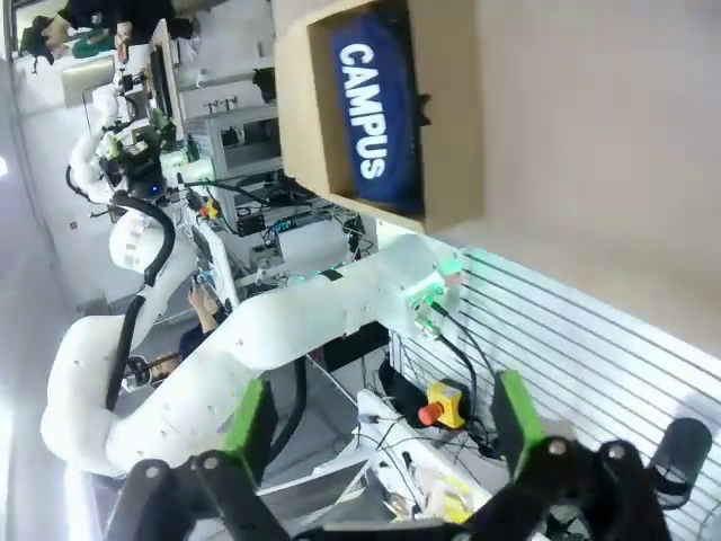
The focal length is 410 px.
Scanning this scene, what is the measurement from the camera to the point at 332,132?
484mm

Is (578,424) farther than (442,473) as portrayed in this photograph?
No

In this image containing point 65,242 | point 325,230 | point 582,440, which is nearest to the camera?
point 582,440

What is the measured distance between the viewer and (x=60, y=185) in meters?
4.236

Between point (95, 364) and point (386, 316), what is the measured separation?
20.06 inches

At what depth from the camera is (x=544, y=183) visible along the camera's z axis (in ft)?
1.121

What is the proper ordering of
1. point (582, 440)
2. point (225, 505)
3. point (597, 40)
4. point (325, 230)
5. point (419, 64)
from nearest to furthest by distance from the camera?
point (225, 505) → point (597, 40) → point (419, 64) → point (582, 440) → point (325, 230)

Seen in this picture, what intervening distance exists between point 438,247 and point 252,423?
2.018 feet

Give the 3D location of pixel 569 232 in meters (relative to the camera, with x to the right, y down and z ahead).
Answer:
(0.192, -0.042, 0.337)

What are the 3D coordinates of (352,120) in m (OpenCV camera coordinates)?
(-0.010, -0.176, 0.428)

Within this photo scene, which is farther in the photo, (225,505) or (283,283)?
(283,283)

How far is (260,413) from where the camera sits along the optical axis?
0.123m

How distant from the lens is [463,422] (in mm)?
767

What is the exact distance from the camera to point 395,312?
705mm

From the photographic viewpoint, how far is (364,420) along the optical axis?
0.978 m

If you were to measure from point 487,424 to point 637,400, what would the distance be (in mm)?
341

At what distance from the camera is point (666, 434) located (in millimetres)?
395

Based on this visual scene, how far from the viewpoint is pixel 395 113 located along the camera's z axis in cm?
39.3

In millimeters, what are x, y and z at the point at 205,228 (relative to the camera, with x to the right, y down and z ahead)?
(-898, -287, 2209)

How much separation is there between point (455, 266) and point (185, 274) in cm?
51.5

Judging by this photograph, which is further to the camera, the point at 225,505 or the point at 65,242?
the point at 65,242

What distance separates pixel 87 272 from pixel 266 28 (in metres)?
4.433

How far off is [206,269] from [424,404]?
6.231 ft
